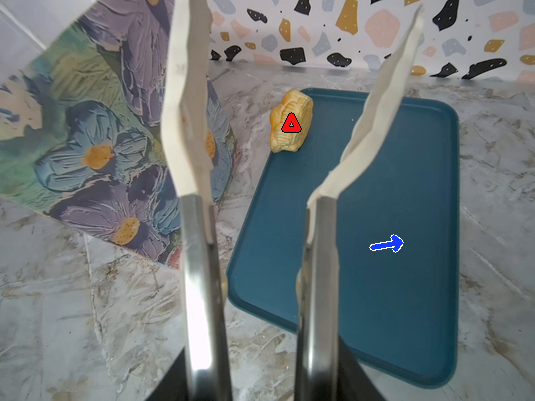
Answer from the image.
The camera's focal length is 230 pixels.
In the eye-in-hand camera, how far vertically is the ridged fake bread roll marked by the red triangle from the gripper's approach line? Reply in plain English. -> That's 3.4 centimetres up, gripper frame.
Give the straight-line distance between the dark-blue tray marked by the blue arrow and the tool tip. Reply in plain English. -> Looks like 26.6 centimetres.
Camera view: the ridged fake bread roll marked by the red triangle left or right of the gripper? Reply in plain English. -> From what I can see, right.
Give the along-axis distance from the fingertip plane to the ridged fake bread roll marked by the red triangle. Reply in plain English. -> About 26.8 centimetres.
